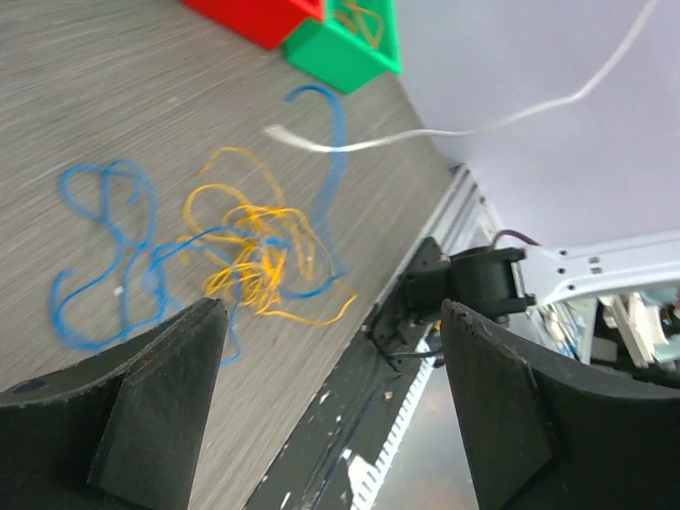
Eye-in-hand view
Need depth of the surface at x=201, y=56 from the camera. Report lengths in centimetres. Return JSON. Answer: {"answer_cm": 39.0}
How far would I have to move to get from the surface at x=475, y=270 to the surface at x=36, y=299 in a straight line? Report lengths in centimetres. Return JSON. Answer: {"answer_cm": 37.4}
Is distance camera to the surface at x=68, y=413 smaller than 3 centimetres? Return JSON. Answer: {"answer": false}
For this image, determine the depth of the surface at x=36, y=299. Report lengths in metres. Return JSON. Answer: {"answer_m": 0.262}
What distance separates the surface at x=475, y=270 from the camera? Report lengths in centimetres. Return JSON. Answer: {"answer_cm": 43.2}
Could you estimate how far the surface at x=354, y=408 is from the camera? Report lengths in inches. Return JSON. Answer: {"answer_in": 16.9}
